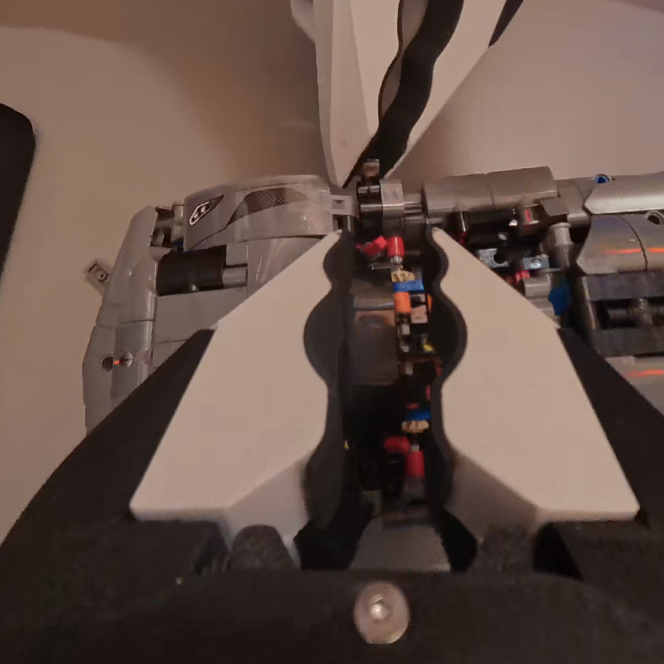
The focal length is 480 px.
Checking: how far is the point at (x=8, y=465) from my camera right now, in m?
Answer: Looks like 0.213 meters.
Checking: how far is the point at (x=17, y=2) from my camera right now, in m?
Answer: Looks like 0.250 meters.
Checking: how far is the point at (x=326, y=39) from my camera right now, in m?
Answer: Looks like 0.135 meters.
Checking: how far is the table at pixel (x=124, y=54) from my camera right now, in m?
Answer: Looks like 0.241 meters.
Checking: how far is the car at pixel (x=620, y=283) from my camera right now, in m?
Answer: Looks like 0.135 meters.
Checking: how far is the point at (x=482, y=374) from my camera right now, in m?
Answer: Looks like 0.082 meters.
